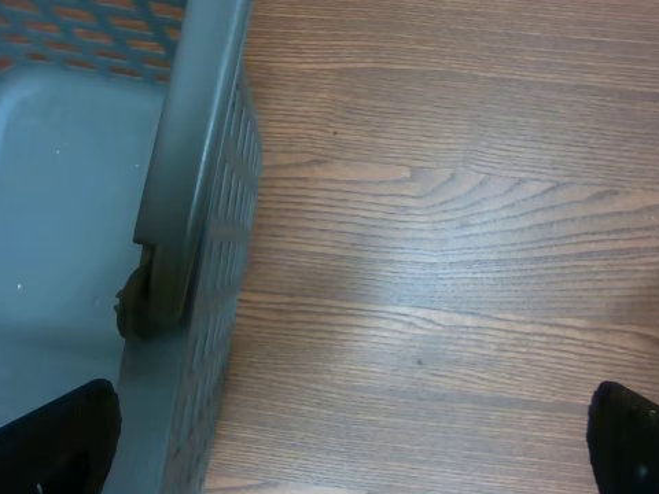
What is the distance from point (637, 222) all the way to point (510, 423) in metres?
0.21

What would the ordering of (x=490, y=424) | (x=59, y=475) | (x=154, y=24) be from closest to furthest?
1. (x=59, y=475)
2. (x=154, y=24)
3. (x=490, y=424)

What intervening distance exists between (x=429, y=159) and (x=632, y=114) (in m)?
0.19

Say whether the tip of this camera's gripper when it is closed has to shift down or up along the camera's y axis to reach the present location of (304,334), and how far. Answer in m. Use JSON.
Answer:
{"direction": "down", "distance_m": 0.043}

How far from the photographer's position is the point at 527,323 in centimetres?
38.8

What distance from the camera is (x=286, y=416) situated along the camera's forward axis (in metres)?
0.39

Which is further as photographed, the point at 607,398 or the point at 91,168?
the point at 91,168

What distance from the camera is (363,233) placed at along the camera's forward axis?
1.293 ft

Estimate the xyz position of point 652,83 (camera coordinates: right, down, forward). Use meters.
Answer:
(0.296, -0.150, 0.391)

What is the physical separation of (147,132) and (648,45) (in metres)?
0.46

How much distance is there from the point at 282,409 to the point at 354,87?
293mm

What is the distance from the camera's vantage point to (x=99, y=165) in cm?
39.7

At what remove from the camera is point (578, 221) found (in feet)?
1.28

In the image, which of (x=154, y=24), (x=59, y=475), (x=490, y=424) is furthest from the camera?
(x=490, y=424)

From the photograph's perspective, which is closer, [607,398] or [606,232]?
[607,398]

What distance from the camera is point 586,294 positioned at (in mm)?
387

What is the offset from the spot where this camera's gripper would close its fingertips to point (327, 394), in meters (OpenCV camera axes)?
(-0.005, 0.095, 0.296)

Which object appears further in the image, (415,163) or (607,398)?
(415,163)

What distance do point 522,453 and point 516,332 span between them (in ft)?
0.35

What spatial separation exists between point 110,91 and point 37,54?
0.06 metres

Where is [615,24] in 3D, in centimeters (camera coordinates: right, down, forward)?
(26.2, -20.5, 39.4)

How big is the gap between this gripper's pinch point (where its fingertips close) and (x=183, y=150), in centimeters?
10.4

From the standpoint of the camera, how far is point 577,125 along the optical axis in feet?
1.29

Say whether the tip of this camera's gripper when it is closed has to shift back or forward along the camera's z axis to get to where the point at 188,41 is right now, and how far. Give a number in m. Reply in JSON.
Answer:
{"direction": "forward", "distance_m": 0.059}

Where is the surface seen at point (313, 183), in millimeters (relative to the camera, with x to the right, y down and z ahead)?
(-14, -56, 397)

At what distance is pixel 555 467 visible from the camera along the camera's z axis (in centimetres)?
38.3

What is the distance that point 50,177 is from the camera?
39.7 cm
